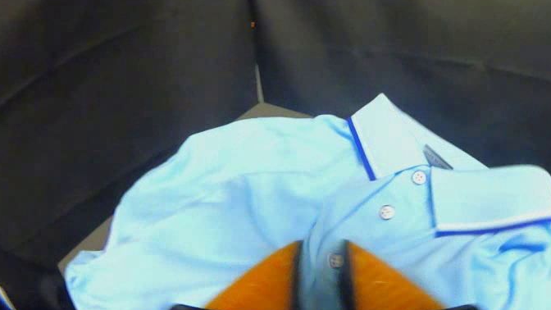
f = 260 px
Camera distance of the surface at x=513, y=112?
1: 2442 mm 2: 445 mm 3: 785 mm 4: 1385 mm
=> 2: 445 mm
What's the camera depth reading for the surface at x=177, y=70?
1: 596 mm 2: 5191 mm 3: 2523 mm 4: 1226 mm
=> 1: 596 mm
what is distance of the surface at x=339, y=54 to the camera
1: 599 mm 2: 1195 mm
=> 1: 599 mm
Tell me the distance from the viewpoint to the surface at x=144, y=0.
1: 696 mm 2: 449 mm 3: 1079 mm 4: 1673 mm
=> 2: 449 mm
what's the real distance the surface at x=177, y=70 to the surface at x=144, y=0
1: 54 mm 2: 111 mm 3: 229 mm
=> 3: 229 mm
